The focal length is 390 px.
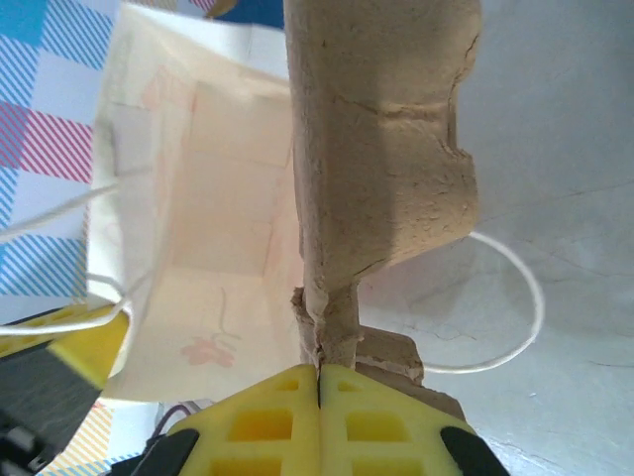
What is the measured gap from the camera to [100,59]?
1.955ft

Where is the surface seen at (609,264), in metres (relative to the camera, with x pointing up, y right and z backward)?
(-0.014, 0.168, -0.217)

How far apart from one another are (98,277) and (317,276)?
159mm

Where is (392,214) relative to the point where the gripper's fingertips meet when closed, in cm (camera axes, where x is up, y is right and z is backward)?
(4.1, 1.7, 0.3)

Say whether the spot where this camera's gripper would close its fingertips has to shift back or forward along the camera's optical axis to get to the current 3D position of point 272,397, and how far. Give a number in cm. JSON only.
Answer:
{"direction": "back", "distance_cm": 1.9}

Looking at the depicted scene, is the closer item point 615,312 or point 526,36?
point 615,312

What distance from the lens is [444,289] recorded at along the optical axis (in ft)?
0.964

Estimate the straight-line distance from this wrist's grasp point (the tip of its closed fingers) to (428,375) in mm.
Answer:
229

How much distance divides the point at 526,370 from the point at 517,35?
23.1cm

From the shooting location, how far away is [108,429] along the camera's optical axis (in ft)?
2.057

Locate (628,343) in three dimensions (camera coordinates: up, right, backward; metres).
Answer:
(-0.056, 0.169, -0.206)

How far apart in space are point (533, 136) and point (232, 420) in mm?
270

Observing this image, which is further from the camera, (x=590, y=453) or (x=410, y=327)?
(x=410, y=327)

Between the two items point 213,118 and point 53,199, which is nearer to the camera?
point 213,118

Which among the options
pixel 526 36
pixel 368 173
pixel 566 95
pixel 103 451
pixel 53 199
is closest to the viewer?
pixel 368 173

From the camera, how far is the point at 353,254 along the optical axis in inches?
3.51

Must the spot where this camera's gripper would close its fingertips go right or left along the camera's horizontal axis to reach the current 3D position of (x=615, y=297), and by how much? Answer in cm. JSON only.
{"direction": "right", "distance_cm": 16.6}

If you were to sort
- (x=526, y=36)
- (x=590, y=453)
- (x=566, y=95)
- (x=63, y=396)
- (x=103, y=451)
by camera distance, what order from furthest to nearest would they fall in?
1. (x=103, y=451)
2. (x=526, y=36)
3. (x=566, y=95)
4. (x=590, y=453)
5. (x=63, y=396)

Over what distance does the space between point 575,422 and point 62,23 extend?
2.449ft

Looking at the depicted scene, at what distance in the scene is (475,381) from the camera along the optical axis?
0.871 ft

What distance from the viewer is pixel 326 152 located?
0.279 feet

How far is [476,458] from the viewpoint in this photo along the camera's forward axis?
55mm

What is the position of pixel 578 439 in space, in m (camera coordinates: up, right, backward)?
(-0.113, 0.150, -0.217)

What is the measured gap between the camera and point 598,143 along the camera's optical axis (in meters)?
0.229

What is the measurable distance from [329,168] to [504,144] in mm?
235

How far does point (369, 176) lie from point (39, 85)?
64.3 cm

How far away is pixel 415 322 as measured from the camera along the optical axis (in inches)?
12.14
